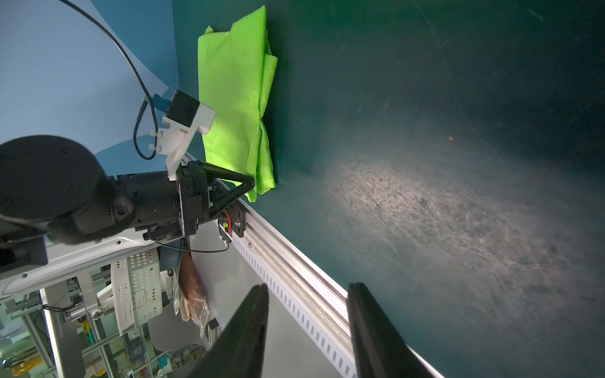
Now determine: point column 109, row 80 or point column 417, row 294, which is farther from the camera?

point column 109, row 80

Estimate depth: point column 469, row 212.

~0.160 m

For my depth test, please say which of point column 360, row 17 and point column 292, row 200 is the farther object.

point column 292, row 200

